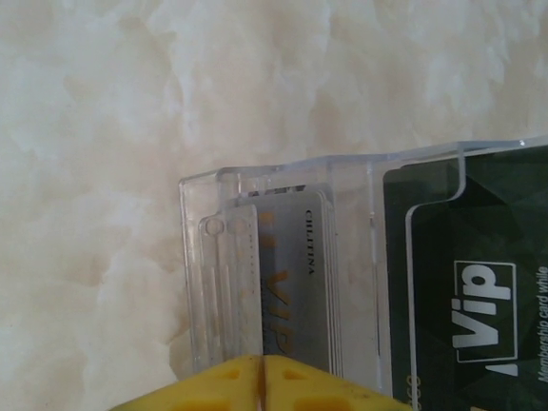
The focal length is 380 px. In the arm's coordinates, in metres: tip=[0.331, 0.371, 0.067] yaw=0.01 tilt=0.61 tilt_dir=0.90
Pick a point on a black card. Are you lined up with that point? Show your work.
Black card: at (485, 266)
Where the gripper would land if lowered straight down: (209, 330)
Gap right in the image ~ 0.056 m
Gap up in the image ~ 0.025 m
Image right, in the arm's axes = (cos(yaw), sin(yaw)) = (cos(0.01), sin(0.01)) = (1.000, 0.010)
Image up, in the arm's axes = (-sin(yaw), cos(yaw)) = (-0.010, 1.000)
Move = gap right * image right + gap up * image up = 0.056 * (1.000, 0.010) + 0.025 * (-0.010, 1.000) = (0.056, 0.026) m
New position = tip + move = (0.331, 0.371) + (0.056, 0.026) = (0.387, 0.397) m
Length of the move = sqrt(0.056**2 + 0.026**2) = 0.062 m
Lined up (within 0.02 m)? 0.062 >= 0.02, so no
